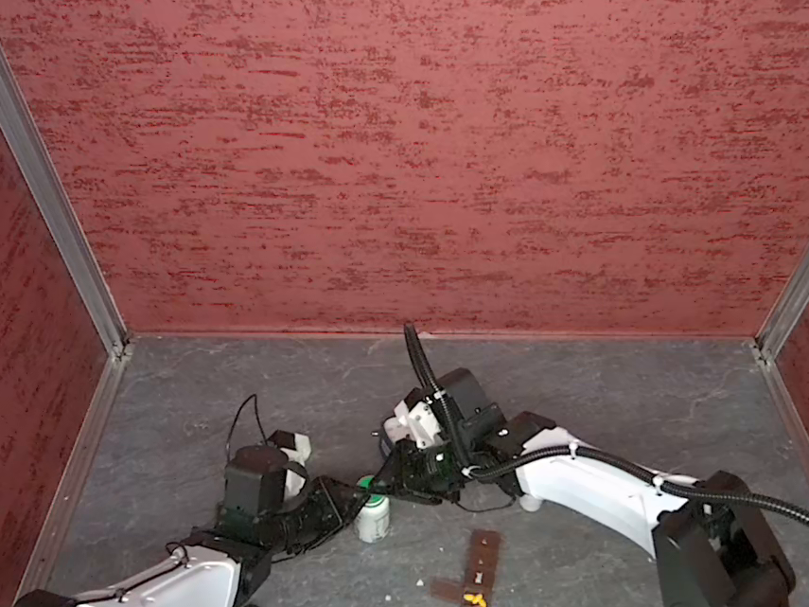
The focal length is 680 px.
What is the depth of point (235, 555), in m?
0.664
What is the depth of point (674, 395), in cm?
116.1
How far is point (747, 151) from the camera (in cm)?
98.4
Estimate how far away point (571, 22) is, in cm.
83.8
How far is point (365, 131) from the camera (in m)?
0.957
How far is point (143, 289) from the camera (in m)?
1.196
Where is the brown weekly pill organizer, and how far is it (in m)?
(474, 593), 0.926 m
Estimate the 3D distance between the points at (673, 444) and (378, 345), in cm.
53.0
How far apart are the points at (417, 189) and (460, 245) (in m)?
0.126
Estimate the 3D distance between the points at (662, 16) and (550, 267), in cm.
39.8
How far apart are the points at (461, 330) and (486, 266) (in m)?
0.159
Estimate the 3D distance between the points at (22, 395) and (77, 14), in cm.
51.5
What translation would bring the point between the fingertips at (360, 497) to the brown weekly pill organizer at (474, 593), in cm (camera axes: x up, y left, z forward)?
-13.1, -15.3, 1.4
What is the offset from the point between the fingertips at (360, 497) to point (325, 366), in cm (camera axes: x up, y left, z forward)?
18.9, 8.6, 29.3
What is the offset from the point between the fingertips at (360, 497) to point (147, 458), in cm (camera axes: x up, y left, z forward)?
3.8, 35.0, 16.8
